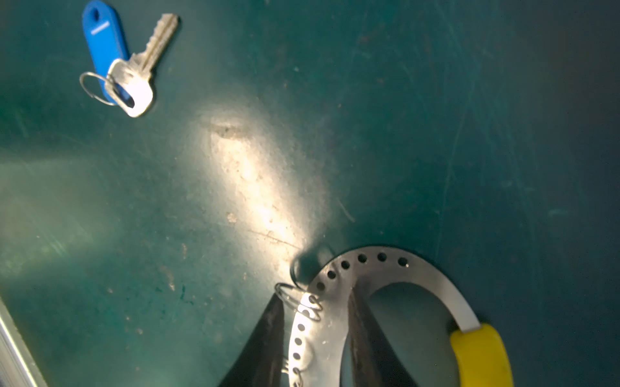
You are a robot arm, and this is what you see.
> checking depth order, point [516, 170] or point [220, 327] nearer the camera?
point [516, 170]
> depth from camera for point [532, 122]
(Unit: millimeters) Just the number.
72
> please estimate depth for point [257, 245]
(Unit: millimeters) Just the number.
109
> Depth estimate for point [251, 30], please. (Unit: millimeters) Just the number.
93
> Determine the distance from point [532, 122] to point [257, 245]. (Unit: millimeters) Just the number.
117
> What depth would a depth sensor at the camera report for point [267, 224], in millimeters? Just the number.
106
> Please estimate how far point [516, 170] lies from point [220, 327]. (Unit: millimeters) Just the number.
156
> Range to point [147, 133], in millimeters? Just the number.
118
